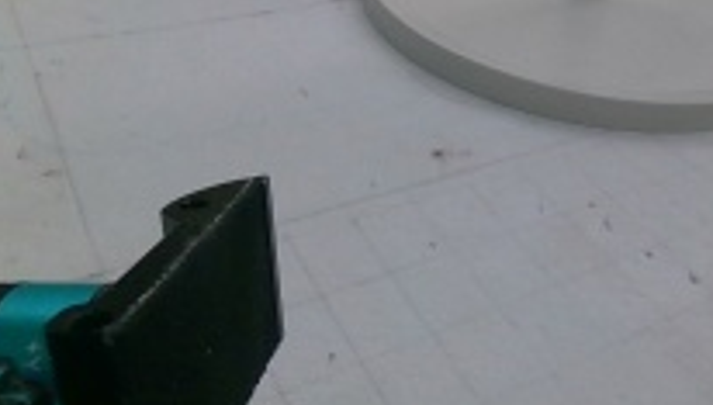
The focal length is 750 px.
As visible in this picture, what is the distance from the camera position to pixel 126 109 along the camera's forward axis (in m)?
0.268

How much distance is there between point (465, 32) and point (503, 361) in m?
0.156

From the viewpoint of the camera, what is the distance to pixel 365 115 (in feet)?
0.890

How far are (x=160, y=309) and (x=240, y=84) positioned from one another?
0.217 metres

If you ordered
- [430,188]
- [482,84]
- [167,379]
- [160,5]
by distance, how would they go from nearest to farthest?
1. [167,379]
2. [430,188]
3. [482,84]
4. [160,5]

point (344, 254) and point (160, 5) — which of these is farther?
point (160, 5)

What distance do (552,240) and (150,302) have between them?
0.545ft

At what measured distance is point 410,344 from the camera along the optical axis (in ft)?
0.622

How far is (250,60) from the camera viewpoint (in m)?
0.299

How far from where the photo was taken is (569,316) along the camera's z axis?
0.196 metres

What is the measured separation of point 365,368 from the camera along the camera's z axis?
0.603 feet

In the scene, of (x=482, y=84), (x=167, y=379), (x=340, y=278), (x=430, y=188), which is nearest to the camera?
(x=167, y=379)

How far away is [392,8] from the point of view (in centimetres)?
31.1

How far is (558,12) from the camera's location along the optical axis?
1.042 ft

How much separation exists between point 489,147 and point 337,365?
0.351 ft

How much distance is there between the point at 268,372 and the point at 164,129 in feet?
0.353

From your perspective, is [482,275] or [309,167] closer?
[482,275]

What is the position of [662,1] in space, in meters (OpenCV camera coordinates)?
(0.144, -0.095, 0.333)

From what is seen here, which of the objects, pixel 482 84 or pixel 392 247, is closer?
pixel 392 247

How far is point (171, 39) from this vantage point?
1.013ft

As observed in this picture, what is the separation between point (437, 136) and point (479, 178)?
2.6cm

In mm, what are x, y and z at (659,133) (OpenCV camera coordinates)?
(114, -26, 269)

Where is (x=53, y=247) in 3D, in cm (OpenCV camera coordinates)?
(-7.8, 1.2, 21.5)
